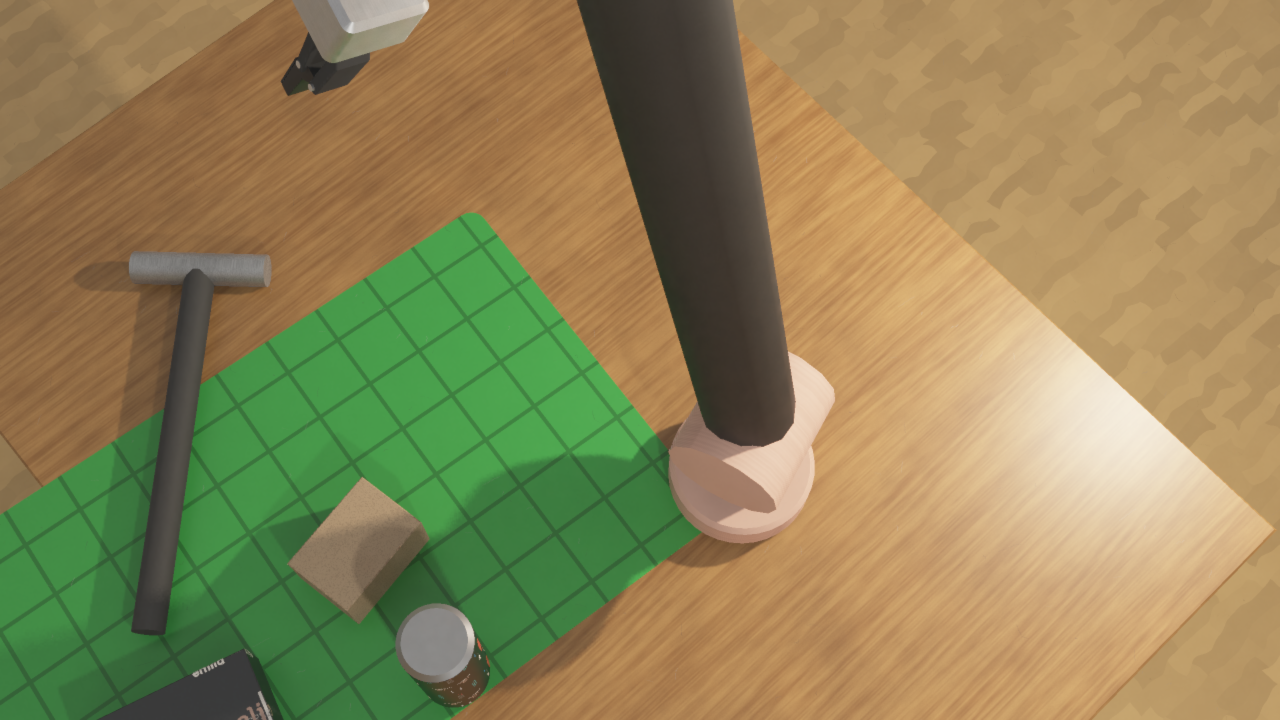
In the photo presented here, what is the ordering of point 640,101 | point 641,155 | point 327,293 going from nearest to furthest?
point 640,101, point 641,155, point 327,293

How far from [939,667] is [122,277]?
2.411 ft

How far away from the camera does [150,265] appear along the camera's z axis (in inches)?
46.35

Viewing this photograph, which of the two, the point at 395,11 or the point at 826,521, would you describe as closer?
the point at 395,11

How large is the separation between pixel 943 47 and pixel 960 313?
46.03 inches

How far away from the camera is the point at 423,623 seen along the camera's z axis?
3.173ft

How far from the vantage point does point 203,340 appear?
45.82 inches

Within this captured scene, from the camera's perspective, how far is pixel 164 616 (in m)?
1.084

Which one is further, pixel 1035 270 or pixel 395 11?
pixel 1035 270

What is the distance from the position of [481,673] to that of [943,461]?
1.324ft

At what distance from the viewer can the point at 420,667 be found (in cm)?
95.7

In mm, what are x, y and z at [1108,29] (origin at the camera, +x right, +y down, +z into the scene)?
(741, -523, 2274)

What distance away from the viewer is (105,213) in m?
1.223

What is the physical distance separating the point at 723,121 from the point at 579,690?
0.560 m

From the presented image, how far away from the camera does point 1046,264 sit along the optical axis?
212.6 cm

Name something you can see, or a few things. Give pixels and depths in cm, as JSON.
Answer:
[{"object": "box", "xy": [359, 550], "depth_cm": 106.7}]

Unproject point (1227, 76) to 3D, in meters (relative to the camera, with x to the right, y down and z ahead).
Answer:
(0.918, -0.443, 2.246)

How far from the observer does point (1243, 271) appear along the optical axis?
6.974 ft
